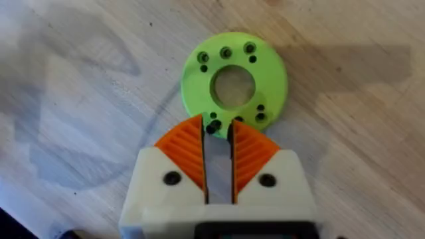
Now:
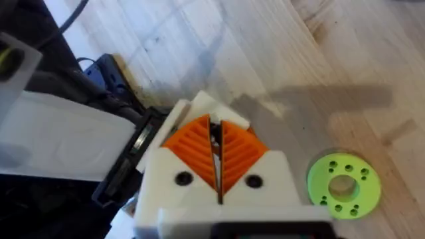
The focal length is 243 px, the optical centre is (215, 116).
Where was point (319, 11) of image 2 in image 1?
out of view
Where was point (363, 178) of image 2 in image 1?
[255, 62]
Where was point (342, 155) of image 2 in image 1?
[212, 37]
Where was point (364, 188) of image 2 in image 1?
[260, 76]
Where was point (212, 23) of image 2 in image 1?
out of view
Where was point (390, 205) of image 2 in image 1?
[311, 91]
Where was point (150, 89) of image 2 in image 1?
out of view
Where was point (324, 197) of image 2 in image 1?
[214, 115]
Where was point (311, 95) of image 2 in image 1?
out of view
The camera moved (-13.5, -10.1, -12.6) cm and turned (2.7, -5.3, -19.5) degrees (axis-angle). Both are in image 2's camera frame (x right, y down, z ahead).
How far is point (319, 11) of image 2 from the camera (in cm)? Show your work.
Same point in image 1: out of view, so can't triangulate
Estimated depth ~ 33.0 cm
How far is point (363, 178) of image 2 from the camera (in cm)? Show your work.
Same point in image 1: (255, 62)
Lens distortion: small
Corrected for the turn = (255, 62) rotated by (-2.7, 5.3, 19.5) degrees = (292, 93)
Disparity in y = 93 - 178 = -85 px
Pixels from centre = 93 - 116 = -23 px
Depth = (focal length * move down - pixels from centre * move ahead) / disparity = (243 * (-10.1) - (-23) * (-12.6)) / (-85) = (-2454.3 - 289.8) / (-85) = -2744.1 / (-85) = 32.3 cm
